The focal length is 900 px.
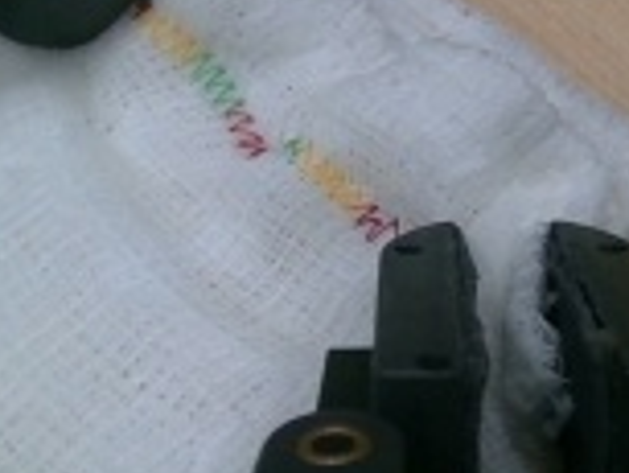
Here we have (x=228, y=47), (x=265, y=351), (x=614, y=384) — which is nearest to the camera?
(x=614, y=384)

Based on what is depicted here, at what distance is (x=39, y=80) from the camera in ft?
0.387

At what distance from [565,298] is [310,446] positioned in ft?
0.097

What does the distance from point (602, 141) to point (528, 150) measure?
1.4cm

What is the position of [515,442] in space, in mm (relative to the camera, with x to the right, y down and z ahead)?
(19, 19, 83)

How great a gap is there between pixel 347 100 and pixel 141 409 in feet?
0.139

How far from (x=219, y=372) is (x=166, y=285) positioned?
0.012 m

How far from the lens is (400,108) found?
0.102 meters

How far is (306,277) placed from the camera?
0.316 feet

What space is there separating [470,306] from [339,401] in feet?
0.051

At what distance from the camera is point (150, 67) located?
115 millimetres

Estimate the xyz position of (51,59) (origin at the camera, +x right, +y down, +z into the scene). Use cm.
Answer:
(-3.4, -2.3, 12.2)

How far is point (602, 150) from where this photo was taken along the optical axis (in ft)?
0.341

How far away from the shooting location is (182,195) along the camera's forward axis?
0.104 metres

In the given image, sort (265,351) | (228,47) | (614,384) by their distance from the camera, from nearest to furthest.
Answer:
(614,384)
(265,351)
(228,47)

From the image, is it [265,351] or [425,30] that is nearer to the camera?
[265,351]

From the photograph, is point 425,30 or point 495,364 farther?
point 425,30

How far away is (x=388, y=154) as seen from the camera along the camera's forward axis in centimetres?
10.0

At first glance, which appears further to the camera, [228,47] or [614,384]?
[228,47]

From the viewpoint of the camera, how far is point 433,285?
81mm

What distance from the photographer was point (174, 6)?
4.67 inches

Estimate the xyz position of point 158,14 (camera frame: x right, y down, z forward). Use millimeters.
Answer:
(-20, -29, 119)
